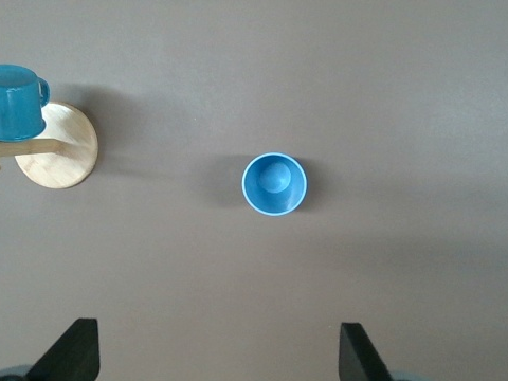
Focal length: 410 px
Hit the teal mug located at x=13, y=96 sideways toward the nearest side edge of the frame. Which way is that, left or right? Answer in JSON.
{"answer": "left"}
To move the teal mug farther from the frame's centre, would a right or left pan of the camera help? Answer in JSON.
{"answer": "right"}
